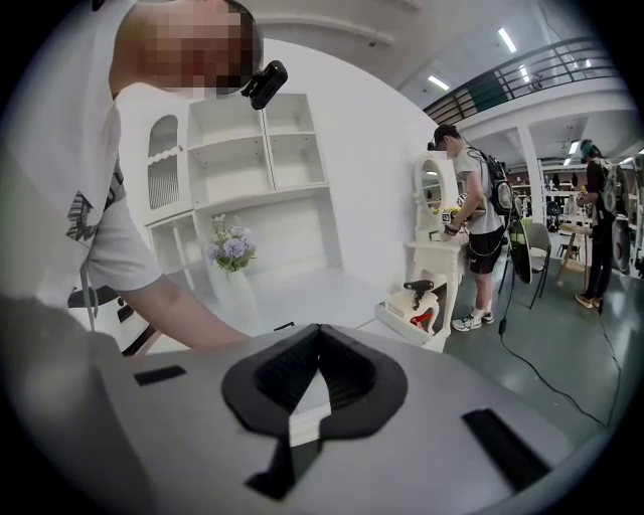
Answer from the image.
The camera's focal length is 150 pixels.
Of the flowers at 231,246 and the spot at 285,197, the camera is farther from the spot at 285,197.
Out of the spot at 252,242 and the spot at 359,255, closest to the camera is the spot at 252,242.
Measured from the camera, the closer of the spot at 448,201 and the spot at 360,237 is the spot at 360,237.
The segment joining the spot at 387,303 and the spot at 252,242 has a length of 0.562 meters.
